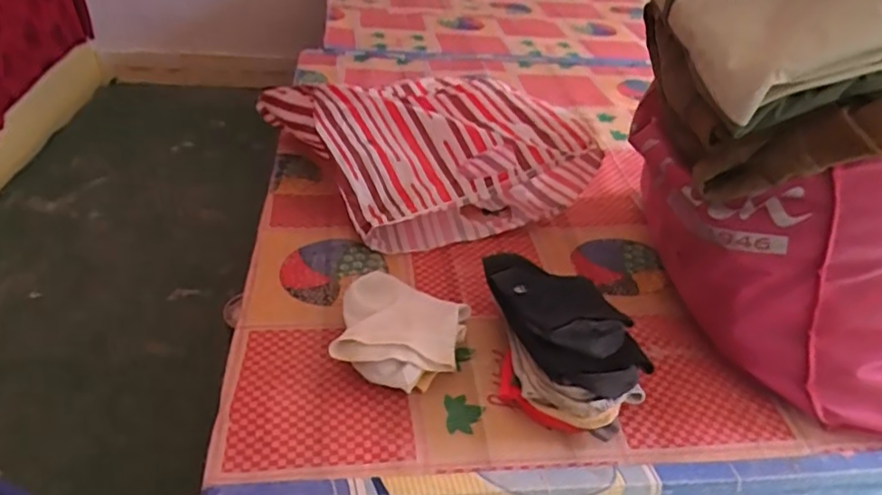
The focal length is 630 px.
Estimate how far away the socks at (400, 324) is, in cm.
56.3
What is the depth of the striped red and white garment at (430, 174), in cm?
80.5
